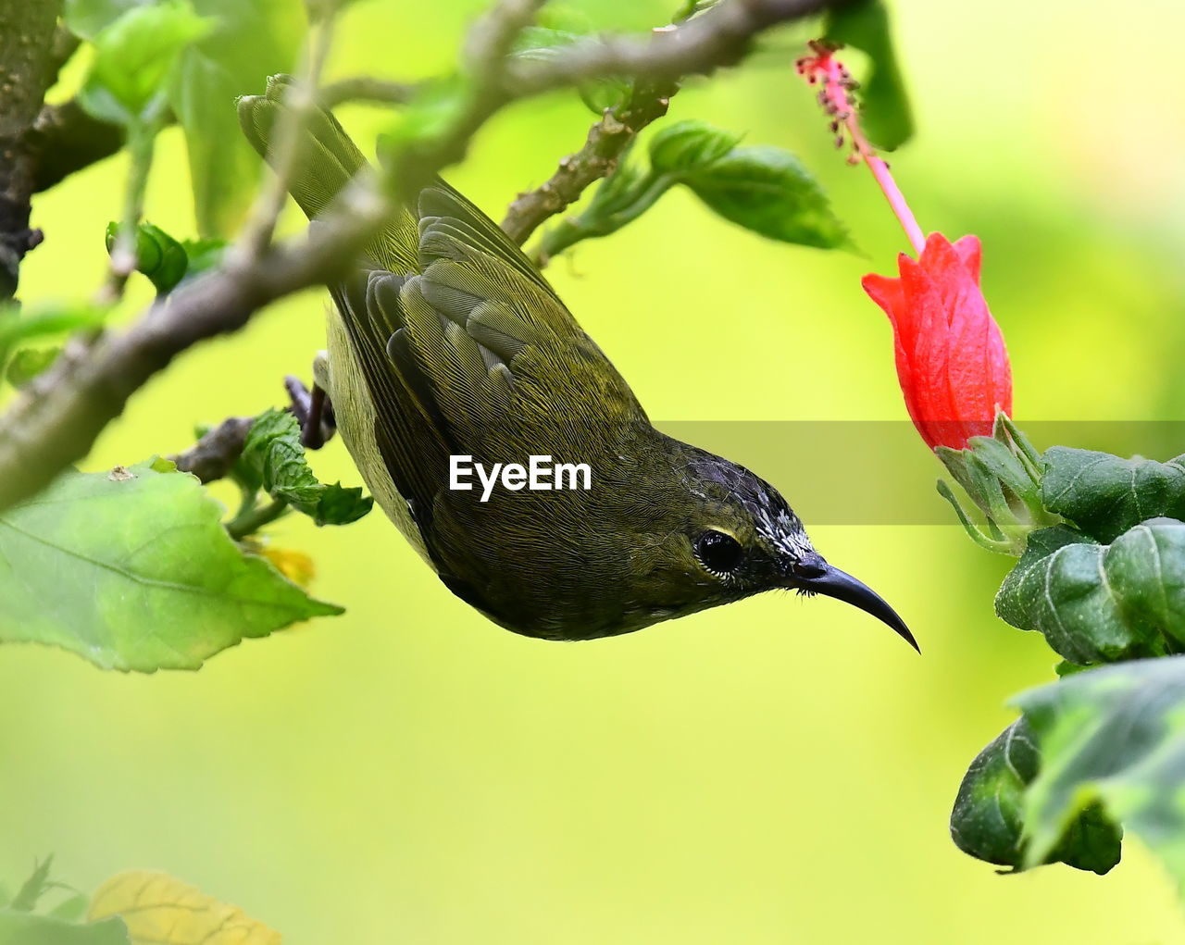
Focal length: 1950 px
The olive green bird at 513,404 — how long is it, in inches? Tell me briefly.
Taking its longest dimension, the olive green bird at 513,404 measures about 4.0 inches.
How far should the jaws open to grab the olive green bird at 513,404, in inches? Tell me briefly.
The olive green bird at 513,404 measures 1.2 inches across.
